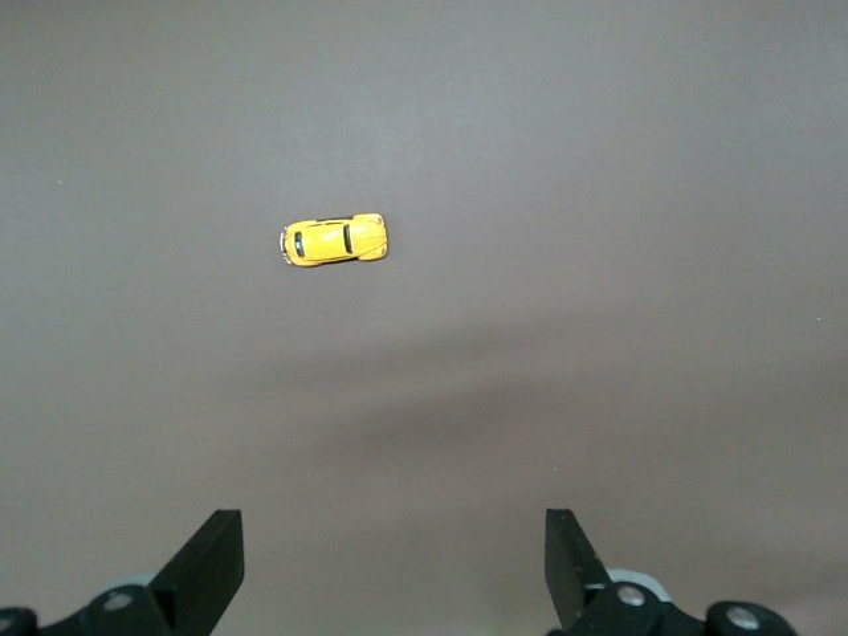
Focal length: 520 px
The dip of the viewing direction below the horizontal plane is 80 deg.
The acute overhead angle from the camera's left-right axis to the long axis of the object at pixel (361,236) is 5 deg.
